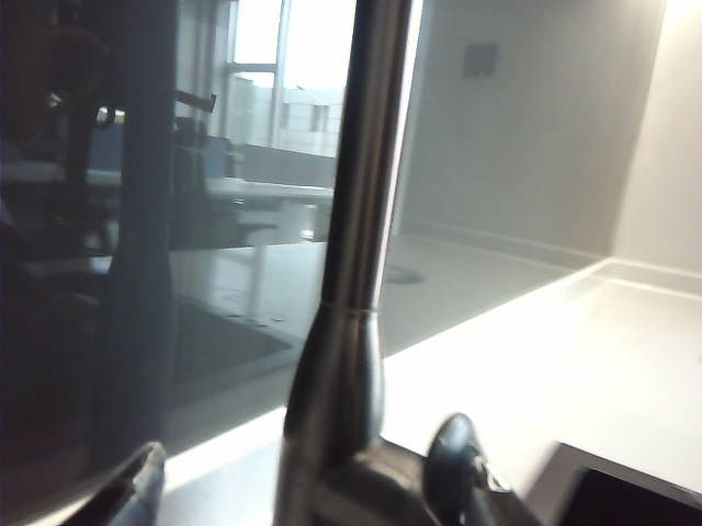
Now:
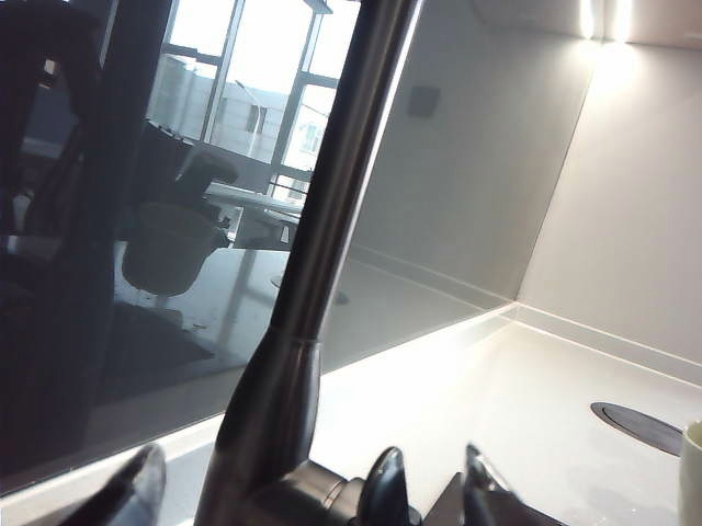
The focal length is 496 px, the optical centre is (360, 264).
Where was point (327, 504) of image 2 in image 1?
[405, 483]
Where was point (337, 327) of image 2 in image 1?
[409, 303]
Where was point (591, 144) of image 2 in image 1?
[675, 73]
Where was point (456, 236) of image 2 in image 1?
[530, 193]
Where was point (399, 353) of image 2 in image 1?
[482, 325]
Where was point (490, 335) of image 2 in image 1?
[585, 298]
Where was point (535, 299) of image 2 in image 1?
[632, 253]
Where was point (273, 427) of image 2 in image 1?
[338, 407]
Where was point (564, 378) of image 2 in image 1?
[675, 334]
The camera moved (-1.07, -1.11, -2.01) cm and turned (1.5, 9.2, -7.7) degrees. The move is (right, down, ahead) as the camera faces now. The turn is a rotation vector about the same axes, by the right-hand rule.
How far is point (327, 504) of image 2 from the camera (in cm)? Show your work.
Match in image 1: (405, 483)
Lens distortion: small
Corrected for the turn = (405, 483) rotated by (-1.5, -9.2, 7.7) degrees = (294, 498)
Shift in x = 294 - 327 = -33 px
Pixels from centre = 294 - 360 = -66 px
Depth = (focal length × move right - pixels from centre × move ahead) / shift = (496 × (-1.07) - (-66) × (-2.01)) / (-33) = (-530.72 - 132.66) / (-33) = -663.38 / (-33) = 20.1 cm
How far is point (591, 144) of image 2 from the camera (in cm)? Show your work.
Match in image 1: (675, 73)
Lens distortion: small
Corrected for the turn = (675, 73) rotated by (-1.5, -9.2, 7.7) degrees = (590, 138)
Shift in y = 138 - 144 = -6 px, too small to triangulate
Depth ≈ 120.8 cm
